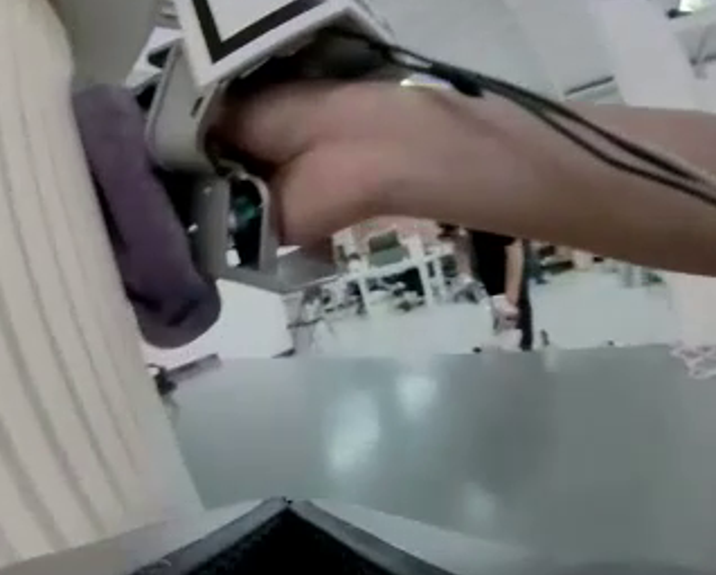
Depth of the point at column 165, row 131 from the viewer? Give it in m. Tell me briefly. I'd say 0.122 meters.
Pick the farther one: the point at column 320, row 66 or the point at column 194, row 118. Tell me briefly. The point at column 320, row 66 is the farther one.
depth from camera for the point at column 273, row 253
Give it in m. Tell me briefly. About 0.150 meters.
distance the point at column 194, row 118 and the point at column 172, row 242
Give it in m. Tell me briefly. Straight line: 0.058 meters.
What's the camera depth reading for the point at column 298, row 165? Give it in m. Tell me briefly. The point at column 298, row 165 sits about 0.145 meters away.
